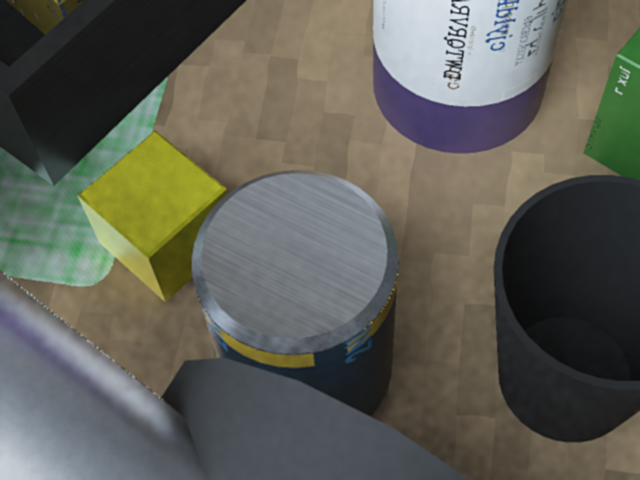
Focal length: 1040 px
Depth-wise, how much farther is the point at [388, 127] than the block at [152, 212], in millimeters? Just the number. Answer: 73
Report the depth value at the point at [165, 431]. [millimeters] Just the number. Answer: 224
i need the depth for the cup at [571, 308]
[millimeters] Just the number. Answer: 460
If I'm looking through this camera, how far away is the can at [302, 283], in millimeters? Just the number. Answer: 361
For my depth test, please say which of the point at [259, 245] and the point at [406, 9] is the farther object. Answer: point at [406, 9]
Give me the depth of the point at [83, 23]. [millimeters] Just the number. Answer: 466
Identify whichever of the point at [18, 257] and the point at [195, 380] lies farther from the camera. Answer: point at [18, 257]
